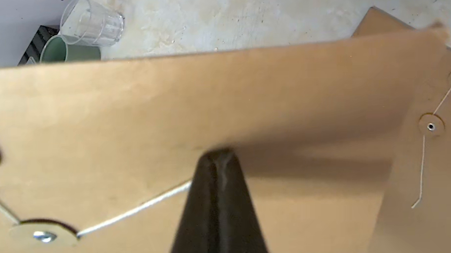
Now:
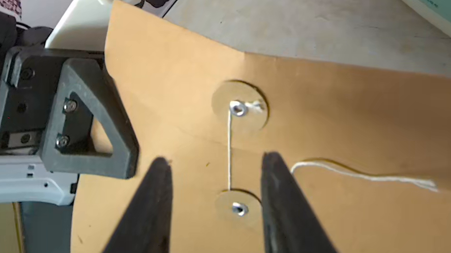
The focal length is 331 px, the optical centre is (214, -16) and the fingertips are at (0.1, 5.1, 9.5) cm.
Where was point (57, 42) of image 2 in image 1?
out of view
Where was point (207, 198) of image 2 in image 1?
[2, 234]
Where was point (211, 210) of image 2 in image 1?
[15, 242]
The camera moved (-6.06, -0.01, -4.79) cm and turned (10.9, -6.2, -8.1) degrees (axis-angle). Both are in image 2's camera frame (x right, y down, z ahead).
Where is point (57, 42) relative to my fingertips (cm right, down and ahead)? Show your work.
Same point in image 1: out of view, so can't triangulate
Depth ≈ 22.6 cm
Right of the camera ≈ -10.8 cm
Down from the camera ≈ 3.7 cm
Offset = (right, down, depth) − fingertips = (-10.8, 3.7, 22.6) − (0.1, 5.1, 9.5) = (-10.9, -1.4, 13.1) cm
If I closed now, would that point be between the fingertips? no
